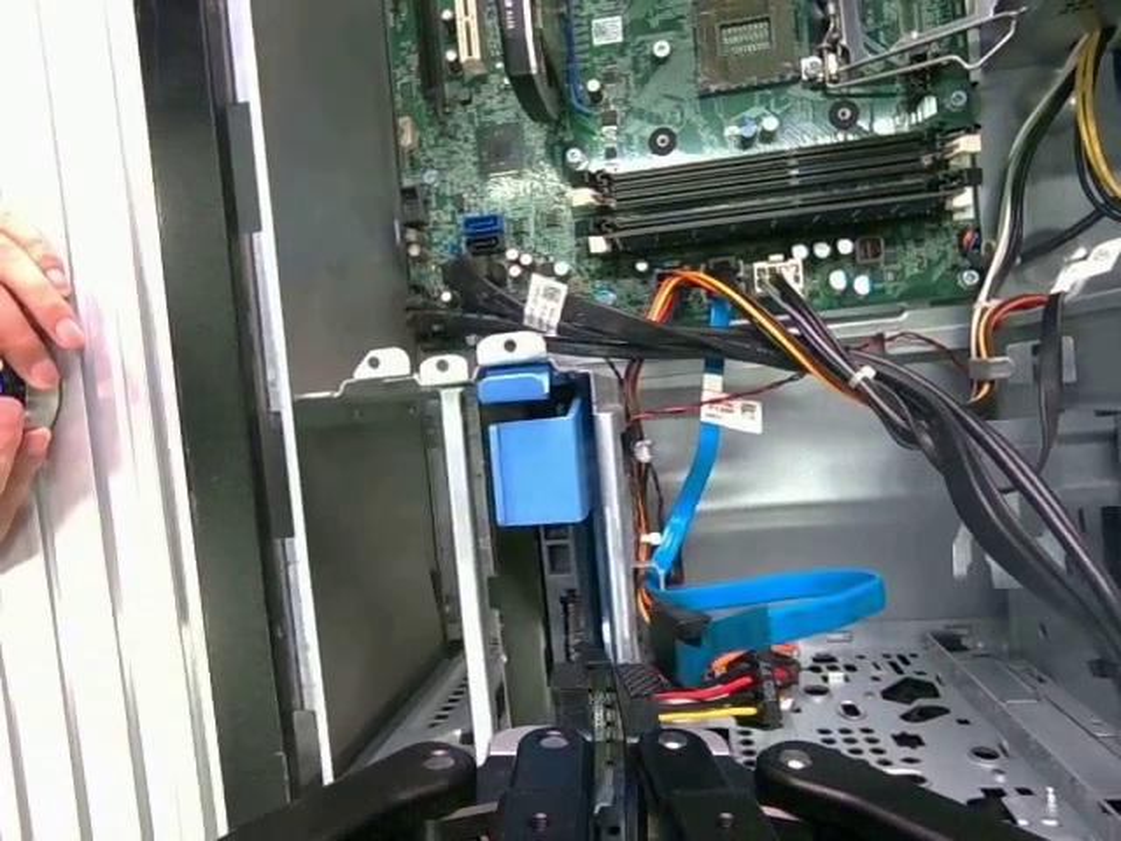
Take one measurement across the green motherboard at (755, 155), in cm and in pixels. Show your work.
Actual size ≈ 24.0 cm
Endpoints: (400, 155), (971, 155)
Apparent size = 971 - 400 = 571 px
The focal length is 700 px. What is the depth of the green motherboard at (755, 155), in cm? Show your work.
Distance from the camera = focal length * actual size / apparent size = 700 * 24.0 / 571 = 29.4 cm
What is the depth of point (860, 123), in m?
0.287
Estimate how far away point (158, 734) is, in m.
0.379
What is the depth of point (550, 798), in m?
0.094
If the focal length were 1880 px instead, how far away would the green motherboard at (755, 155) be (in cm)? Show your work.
Distance from the camera = focal length * actual size / apparent size = 1880 * 24.0 / 571 = 79.0 cm
